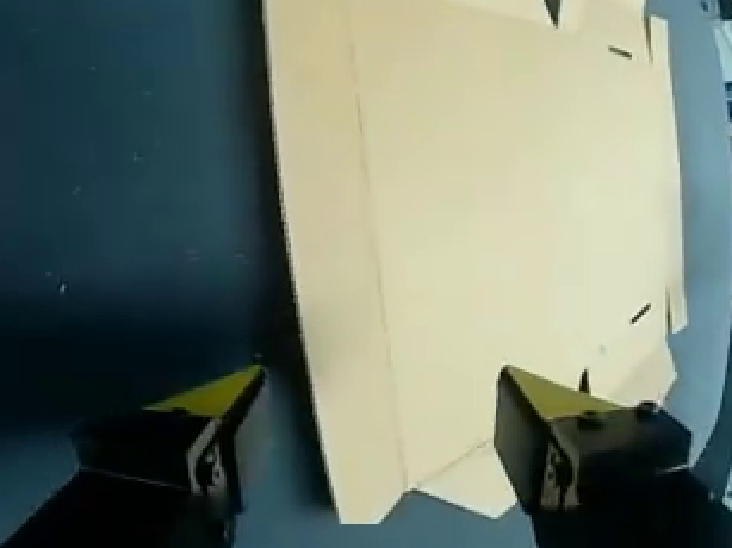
depth of the spot at [711, 239]: 52.2 centimetres
distance the spot at [575, 32] to the spot at [230, 303]: 25.4 centimetres
closer to camera (the spot at [575, 32] vs the spot at [230, 303]): the spot at [230, 303]
range to the spot at [387, 377]: 17.4 centimetres
z offset the spot at [571, 322] from the spot at [311, 270]: 11.2 centimetres
distance camera to the spot at [442, 215]: 18.7 centimetres
the spot at [711, 239] to the spot at [311, 270] straight line: 58.2 centimetres
